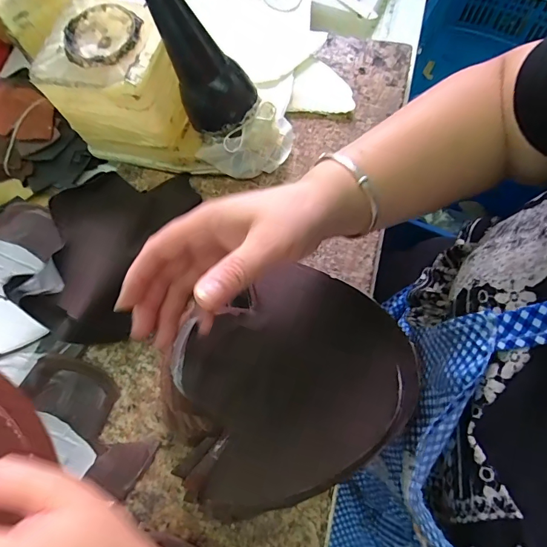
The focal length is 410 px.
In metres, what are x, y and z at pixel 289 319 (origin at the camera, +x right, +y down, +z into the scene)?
(0.013, 0.037, 0.330)

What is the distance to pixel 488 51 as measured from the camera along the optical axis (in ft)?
3.614

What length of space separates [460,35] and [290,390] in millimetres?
1143

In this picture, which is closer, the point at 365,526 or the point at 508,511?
the point at 508,511

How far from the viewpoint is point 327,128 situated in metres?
0.463

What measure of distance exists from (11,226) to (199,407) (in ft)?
0.991

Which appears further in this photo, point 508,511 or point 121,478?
point 121,478

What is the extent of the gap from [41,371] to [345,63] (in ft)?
1.535

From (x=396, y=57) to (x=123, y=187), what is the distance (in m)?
0.347

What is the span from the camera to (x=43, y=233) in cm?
44.1

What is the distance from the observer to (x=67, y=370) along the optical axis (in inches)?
15.45

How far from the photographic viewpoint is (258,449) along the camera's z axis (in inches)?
11.97

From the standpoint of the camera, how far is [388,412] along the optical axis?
30.9 cm

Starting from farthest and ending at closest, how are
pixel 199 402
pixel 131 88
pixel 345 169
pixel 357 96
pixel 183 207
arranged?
pixel 357 96
pixel 183 207
pixel 131 88
pixel 199 402
pixel 345 169

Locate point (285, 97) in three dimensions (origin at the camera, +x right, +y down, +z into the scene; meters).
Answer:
(0.013, -0.198, 0.462)

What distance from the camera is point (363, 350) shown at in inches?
12.65

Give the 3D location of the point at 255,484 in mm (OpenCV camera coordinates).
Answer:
(-13, 154, 300)

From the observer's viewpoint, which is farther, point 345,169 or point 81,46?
point 81,46

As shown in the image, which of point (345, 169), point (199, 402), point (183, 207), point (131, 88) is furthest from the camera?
point (183, 207)

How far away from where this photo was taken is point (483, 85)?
31.6cm

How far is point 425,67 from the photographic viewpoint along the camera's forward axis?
3.502 ft

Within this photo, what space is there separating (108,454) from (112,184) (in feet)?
0.823

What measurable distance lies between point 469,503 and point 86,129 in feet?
1.500
